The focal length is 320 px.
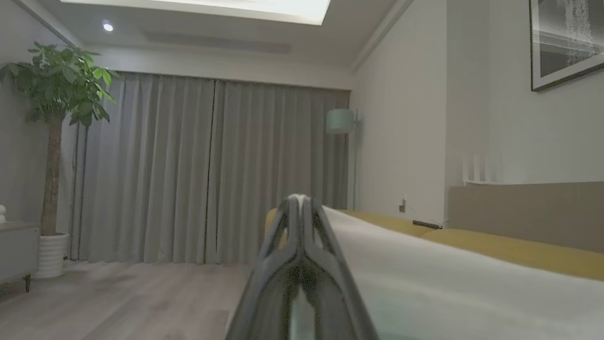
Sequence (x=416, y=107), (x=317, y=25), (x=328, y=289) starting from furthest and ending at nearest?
(x=317, y=25)
(x=416, y=107)
(x=328, y=289)

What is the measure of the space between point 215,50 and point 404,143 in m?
2.315

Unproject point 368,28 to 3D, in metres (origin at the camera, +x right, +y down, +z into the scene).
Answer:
(0.607, -1.303, 2.952)

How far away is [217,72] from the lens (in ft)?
11.344

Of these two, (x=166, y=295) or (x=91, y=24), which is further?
(x=91, y=24)

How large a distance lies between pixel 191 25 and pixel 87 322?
2588 mm

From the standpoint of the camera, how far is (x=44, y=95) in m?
2.383

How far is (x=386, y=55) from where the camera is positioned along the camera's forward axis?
2733mm

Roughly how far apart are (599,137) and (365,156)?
77.98 inches

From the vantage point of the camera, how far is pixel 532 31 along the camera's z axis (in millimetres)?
1538

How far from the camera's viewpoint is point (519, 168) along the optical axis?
1581 millimetres

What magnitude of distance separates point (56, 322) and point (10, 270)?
591 mm

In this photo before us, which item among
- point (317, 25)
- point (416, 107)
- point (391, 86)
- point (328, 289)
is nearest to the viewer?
point (328, 289)

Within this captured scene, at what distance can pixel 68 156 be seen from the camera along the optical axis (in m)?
3.161

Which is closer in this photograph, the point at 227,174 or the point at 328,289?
the point at 328,289

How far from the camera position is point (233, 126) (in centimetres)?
349.4

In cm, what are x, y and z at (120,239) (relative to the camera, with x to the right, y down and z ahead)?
(-189.2, 72.6, 320.0)

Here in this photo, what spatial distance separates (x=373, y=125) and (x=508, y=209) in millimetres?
1736

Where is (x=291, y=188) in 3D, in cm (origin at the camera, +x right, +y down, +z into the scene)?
(-11.2, 19.9, 345.8)

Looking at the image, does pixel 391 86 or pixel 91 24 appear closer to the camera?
pixel 391 86

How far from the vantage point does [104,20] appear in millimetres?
2920

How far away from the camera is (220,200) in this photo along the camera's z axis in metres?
3.402

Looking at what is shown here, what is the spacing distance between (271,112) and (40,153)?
87.21 inches
